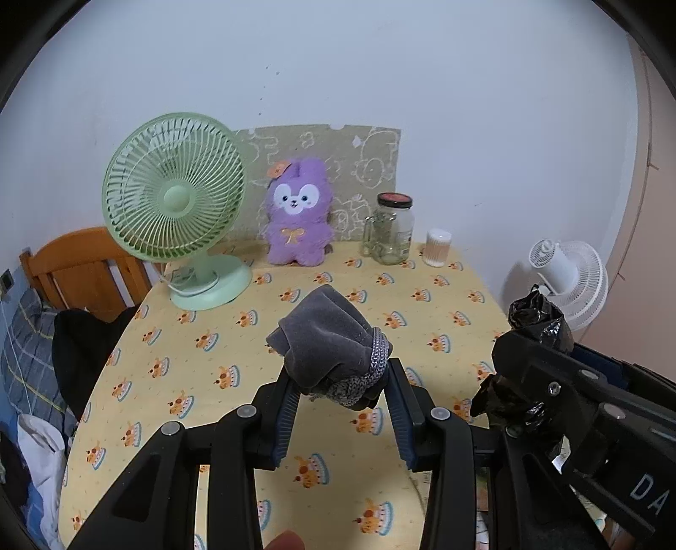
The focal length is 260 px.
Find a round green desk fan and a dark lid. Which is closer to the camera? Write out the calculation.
Round green desk fan: pixel (178, 199), depth ~ 26.0 cm
Dark lid: pixel (395, 202), depth ~ 45.9 cm
Depths: 26.0 < 45.9
Closer to the camera: round green desk fan
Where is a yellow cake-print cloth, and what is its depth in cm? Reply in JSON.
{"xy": [237, 339], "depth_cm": 36.2}
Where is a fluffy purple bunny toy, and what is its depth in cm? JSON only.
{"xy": [298, 218], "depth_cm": 47.6}
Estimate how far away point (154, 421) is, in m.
0.235
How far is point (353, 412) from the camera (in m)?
0.277
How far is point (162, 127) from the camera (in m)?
0.208
